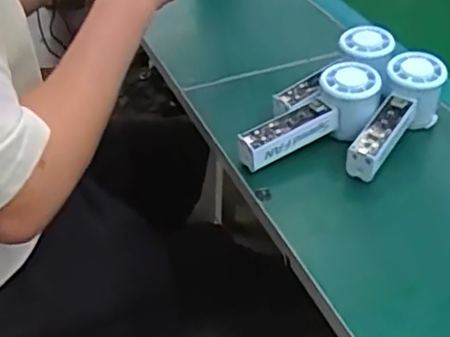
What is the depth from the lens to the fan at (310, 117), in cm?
58.4
